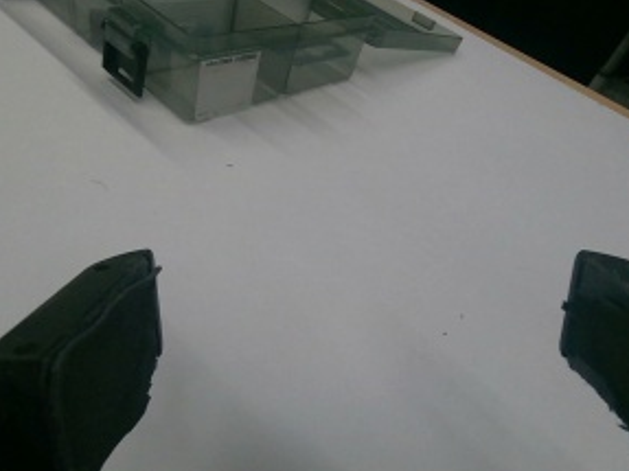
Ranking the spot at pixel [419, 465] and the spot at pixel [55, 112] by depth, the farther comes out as the spot at pixel [55, 112].
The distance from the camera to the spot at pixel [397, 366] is 16 cm.
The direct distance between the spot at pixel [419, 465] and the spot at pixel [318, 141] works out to 16 cm.
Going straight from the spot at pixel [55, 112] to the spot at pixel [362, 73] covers 19 cm.
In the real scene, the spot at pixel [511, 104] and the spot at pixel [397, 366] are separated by 27 cm, point to point.
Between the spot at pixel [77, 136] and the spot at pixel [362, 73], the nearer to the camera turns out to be the spot at pixel [77, 136].
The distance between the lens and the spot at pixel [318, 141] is 24 cm.
